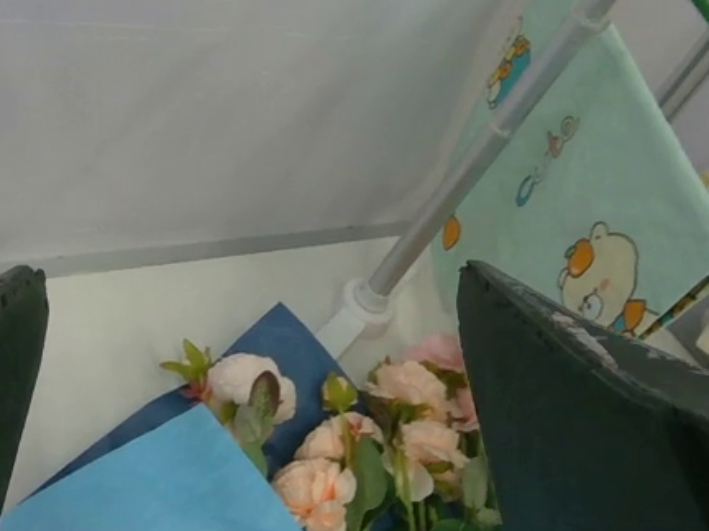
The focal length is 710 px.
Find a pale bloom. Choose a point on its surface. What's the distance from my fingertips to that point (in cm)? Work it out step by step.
Where the fingertips would meet: pixel (247, 276), depth ~ 14.9 cm
Pale bloom: pixel (315, 487), depth ~ 49.7 cm
Ahead = object depth - fingertip depth = 49.7 - 14.9 = 34.8 cm
Right of the fingertips ~ 4.3 cm
Down from the fingertips ~ 19.2 cm
Distance = sqrt(ahead**2 + right**2 + down**2) = sqrt(34.8**2 + 4.3**2 + 19.2**2) = 40.0 cm
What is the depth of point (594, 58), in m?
0.485
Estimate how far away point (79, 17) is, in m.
0.507
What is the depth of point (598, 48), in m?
0.486
